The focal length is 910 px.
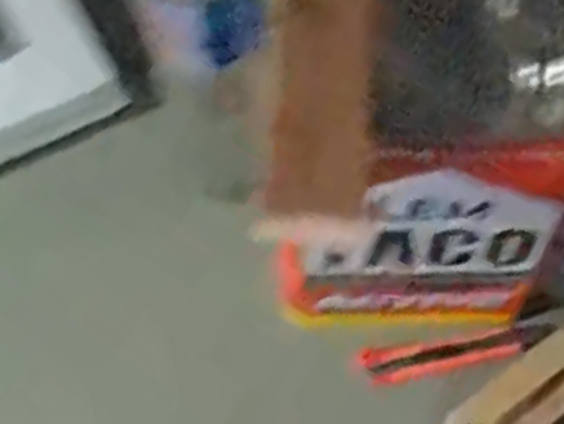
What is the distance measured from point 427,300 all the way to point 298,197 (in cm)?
25.6

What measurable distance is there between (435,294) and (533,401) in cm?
10.2

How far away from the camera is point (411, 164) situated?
445 millimetres

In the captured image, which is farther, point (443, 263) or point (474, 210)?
point (443, 263)

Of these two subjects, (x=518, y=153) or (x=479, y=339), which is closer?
(x=518, y=153)

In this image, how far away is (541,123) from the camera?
41.9 centimetres

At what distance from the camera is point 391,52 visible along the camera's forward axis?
43.0cm

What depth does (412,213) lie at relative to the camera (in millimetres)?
477

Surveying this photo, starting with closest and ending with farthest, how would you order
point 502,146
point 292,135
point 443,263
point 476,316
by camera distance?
point 292,135 < point 502,146 < point 443,263 < point 476,316

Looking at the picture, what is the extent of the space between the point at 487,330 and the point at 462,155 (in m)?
0.202

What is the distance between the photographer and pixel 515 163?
0.434 meters

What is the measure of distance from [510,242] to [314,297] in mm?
147

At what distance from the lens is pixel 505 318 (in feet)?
1.959

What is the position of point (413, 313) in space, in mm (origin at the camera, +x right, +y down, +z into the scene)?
(86, 67, 594)

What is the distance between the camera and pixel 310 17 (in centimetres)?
44.2

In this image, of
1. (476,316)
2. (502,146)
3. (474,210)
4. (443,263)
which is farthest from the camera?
(476,316)

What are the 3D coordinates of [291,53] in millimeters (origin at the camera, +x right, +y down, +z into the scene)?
(5, -80, 460)

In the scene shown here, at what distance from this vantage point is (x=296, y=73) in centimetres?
46.5

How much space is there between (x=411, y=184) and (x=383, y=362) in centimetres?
19.6

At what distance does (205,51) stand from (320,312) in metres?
0.196

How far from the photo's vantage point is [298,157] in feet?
1.135

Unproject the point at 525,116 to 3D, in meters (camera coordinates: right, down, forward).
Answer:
(0.114, -0.044, 0.419)

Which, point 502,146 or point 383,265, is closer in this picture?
point 502,146
